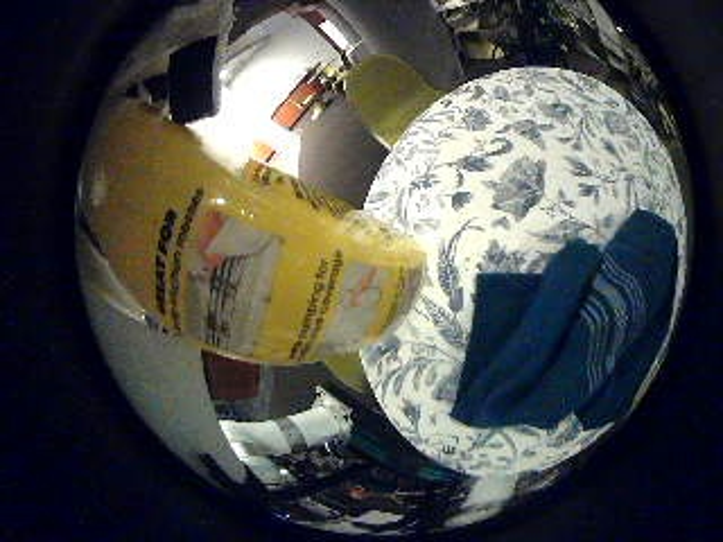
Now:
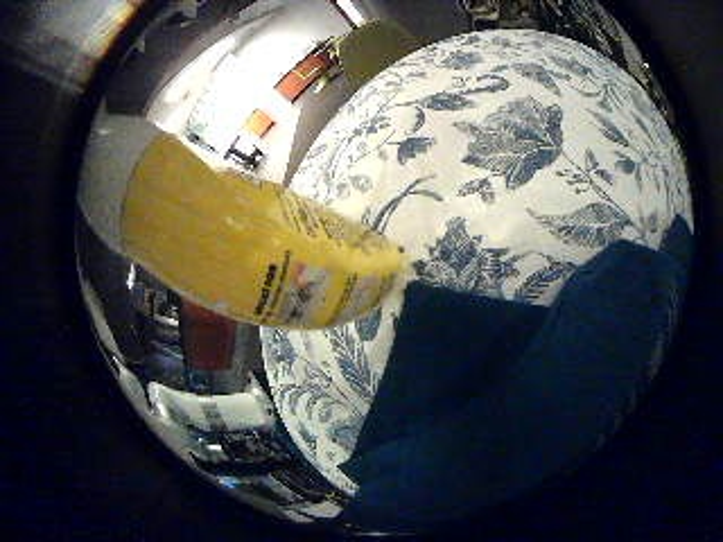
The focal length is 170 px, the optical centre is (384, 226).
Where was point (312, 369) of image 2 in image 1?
[418, 345]
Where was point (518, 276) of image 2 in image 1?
[526, 262]
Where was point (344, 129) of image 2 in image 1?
[400, 181]
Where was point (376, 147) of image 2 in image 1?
[435, 198]
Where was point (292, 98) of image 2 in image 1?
[290, 126]
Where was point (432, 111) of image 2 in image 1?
[467, 172]
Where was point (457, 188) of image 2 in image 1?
[490, 223]
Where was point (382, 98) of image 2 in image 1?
[426, 156]
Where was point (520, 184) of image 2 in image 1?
[522, 217]
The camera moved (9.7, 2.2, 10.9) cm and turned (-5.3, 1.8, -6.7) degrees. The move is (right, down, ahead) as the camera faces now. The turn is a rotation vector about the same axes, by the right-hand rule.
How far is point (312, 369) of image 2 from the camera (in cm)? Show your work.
Match in image 1: (418, 345)
Lens distortion: too large to triangulate
Estimated depth: about 12.8 cm
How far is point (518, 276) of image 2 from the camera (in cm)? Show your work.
Match in image 1: (526, 262)
Lens distortion: too large to triangulate
Estimated depth: about 8.6 cm
